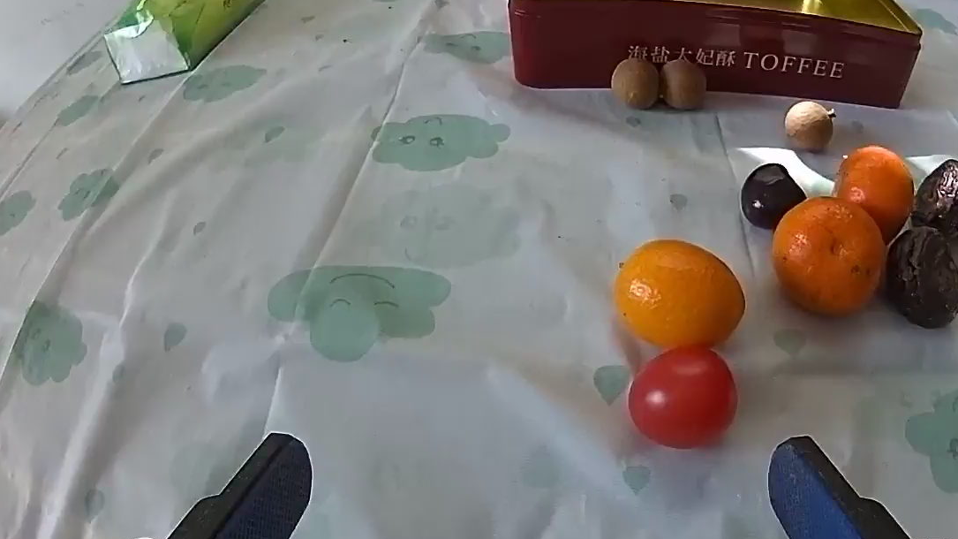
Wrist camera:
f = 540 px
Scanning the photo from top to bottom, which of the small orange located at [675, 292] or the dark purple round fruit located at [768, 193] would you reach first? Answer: the dark purple round fruit
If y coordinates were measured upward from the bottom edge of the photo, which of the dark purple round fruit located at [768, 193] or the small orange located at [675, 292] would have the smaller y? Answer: the small orange
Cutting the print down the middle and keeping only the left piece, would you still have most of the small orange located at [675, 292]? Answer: no
